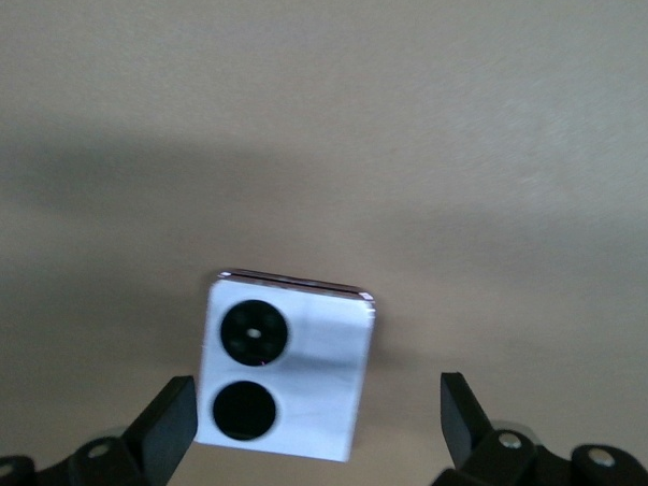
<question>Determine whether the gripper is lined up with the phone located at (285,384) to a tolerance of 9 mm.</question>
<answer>no</answer>
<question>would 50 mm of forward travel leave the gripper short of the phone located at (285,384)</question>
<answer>no</answer>
